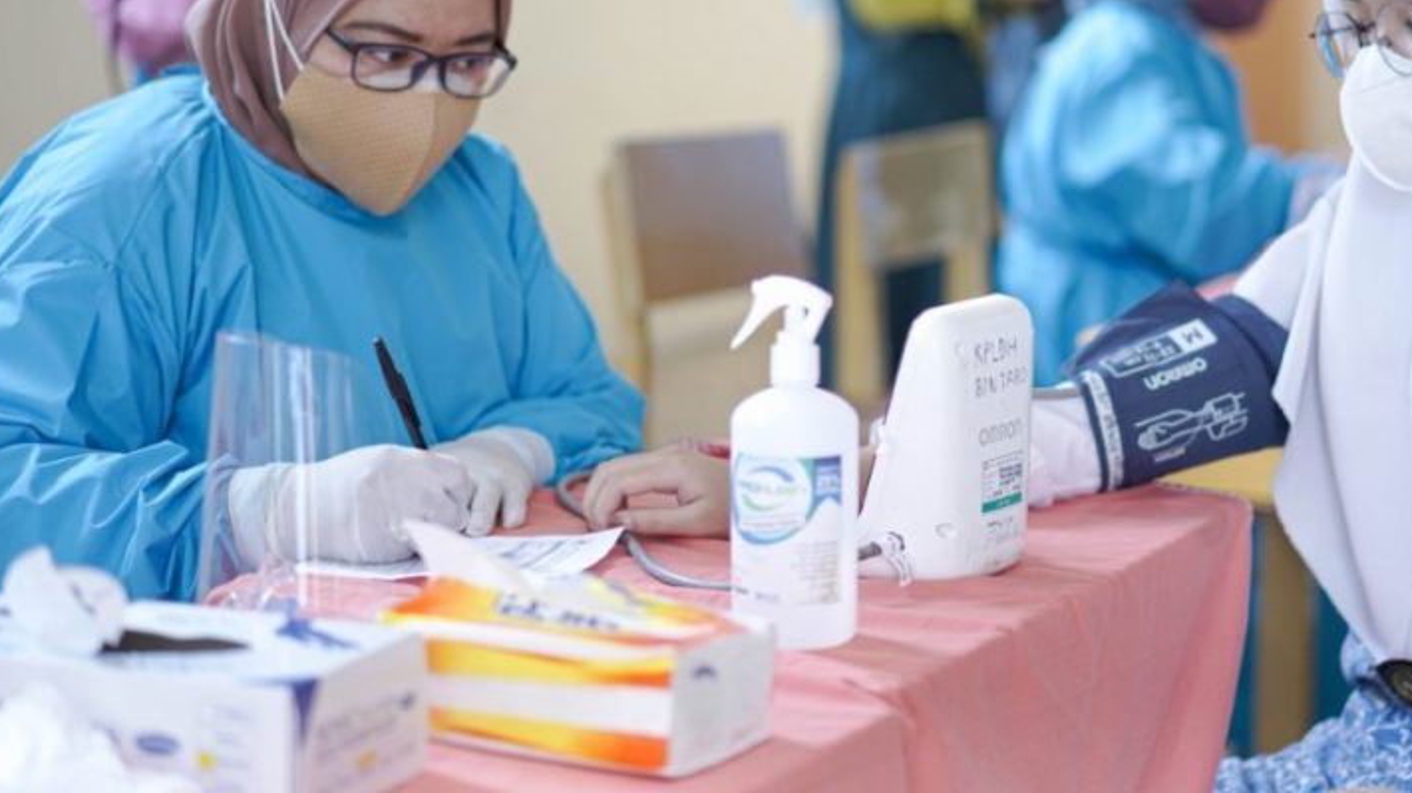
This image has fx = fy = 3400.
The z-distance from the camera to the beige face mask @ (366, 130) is 7.3 ft.
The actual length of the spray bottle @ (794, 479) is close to 0.6 ft.
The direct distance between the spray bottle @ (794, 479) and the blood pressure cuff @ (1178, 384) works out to 1.7 ft.
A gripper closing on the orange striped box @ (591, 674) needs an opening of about 0.3 ft.
